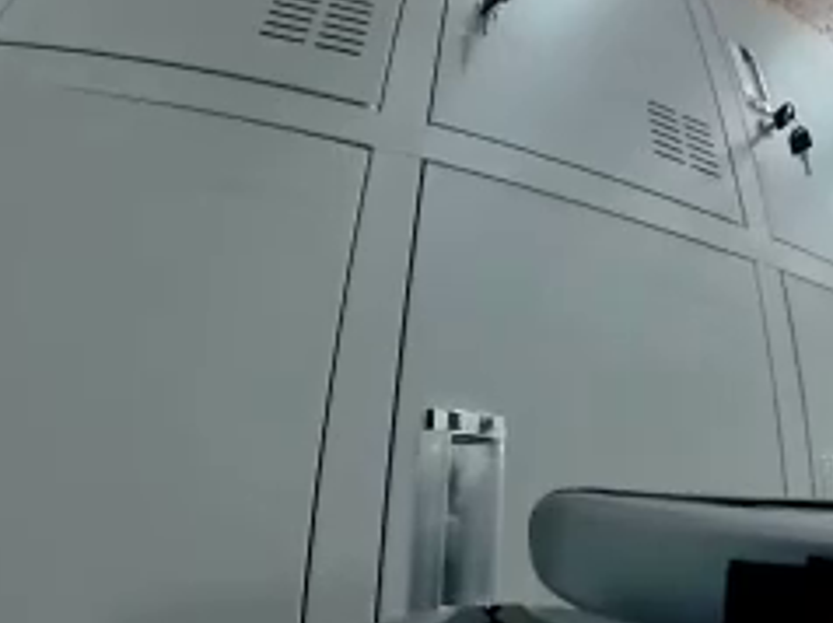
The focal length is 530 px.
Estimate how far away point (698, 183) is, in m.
0.379
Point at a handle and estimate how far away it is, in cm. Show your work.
Location: (456, 498)
Edge pixels: (415, 510), (502, 514)
Size in the image = √((502 - 415)² + (514 - 510)²) = 87 px
Real size ≈ 4.2 cm
Distance from the camera = focal length · real size / size in the image = 530 · 4.2 / 87 = 25.6 cm
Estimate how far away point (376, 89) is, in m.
0.299
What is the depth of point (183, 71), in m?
0.256
